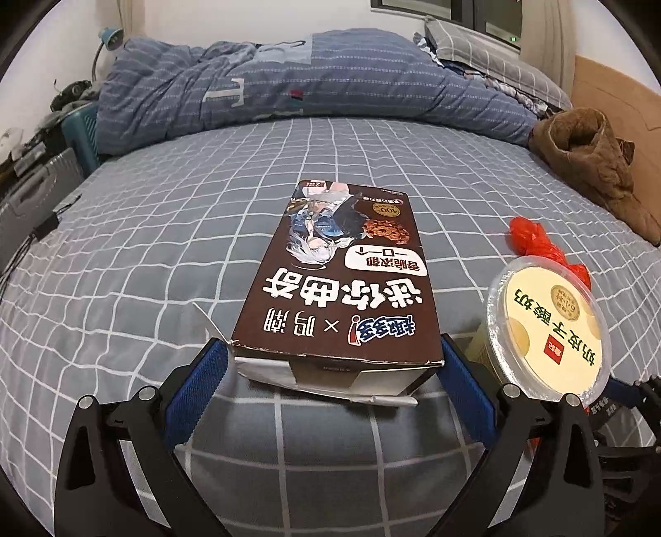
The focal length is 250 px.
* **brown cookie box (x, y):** (330, 289)
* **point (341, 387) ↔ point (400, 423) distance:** 4.2 cm
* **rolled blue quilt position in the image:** (288, 83)
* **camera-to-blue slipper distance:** Not in frame
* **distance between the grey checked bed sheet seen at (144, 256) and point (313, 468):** 23.2 cm
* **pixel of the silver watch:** Can't see any silver watch
